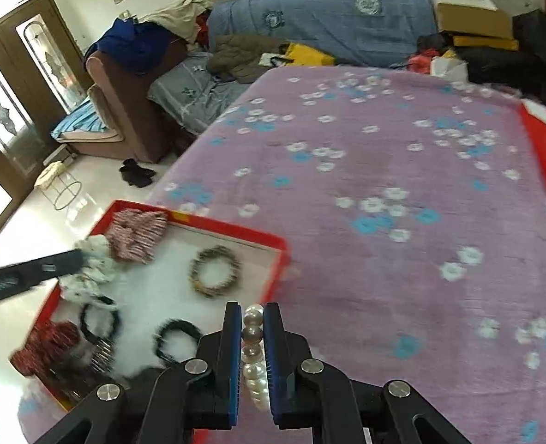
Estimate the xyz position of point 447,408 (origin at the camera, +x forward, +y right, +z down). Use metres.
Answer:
(0.168, 0.154, 0.154)

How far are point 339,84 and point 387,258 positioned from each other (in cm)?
40.1

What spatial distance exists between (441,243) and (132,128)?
1.825 m

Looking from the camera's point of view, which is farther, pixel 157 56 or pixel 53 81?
pixel 53 81

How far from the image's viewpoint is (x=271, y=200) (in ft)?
1.167

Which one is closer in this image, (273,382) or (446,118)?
(273,382)

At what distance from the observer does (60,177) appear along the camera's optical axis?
2.147 metres

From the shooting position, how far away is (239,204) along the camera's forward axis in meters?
0.363

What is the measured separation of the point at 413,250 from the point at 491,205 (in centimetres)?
14.0

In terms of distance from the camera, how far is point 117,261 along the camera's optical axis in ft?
1.044

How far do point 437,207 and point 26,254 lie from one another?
267.6cm

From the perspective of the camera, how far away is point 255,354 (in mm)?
115

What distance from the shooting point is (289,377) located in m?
0.070

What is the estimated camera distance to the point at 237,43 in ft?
4.859

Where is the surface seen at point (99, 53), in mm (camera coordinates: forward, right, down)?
(1180, -954, -985)

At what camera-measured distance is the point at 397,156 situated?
1.192 feet

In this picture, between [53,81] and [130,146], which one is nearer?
[130,146]

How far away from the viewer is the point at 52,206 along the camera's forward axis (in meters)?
2.031

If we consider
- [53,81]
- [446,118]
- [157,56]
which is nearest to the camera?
[446,118]

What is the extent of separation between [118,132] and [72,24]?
7.524 ft

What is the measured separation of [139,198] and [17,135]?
7.150ft

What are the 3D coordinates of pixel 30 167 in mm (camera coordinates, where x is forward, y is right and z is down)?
(2335, -2765, -684)

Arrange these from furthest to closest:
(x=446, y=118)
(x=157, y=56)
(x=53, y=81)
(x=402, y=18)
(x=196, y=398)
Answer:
1. (x=53, y=81)
2. (x=157, y=56)
3. (x=402, y=18)
4. (x=446, y=118)
5. (x=196, y=398)
